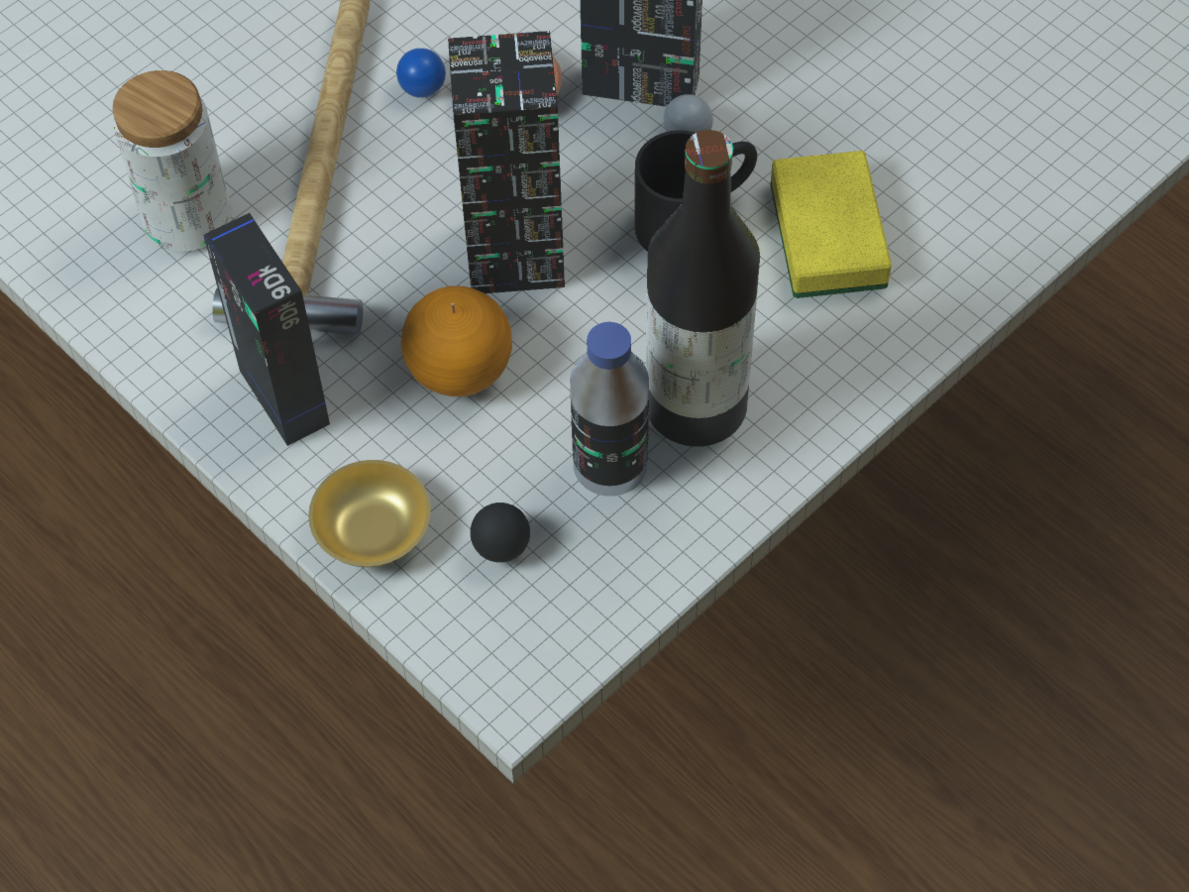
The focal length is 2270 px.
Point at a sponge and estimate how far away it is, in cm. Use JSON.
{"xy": [829, 224], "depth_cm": 173.4}
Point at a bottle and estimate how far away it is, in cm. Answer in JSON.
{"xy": [609, 412], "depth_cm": 155.0}
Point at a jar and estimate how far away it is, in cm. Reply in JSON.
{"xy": [170, 159], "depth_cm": 166.2}
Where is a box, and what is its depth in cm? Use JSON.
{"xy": [268, 327], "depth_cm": 154.5}
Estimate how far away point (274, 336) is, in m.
1.557
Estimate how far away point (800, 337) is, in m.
1.717
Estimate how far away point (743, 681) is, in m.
2.367
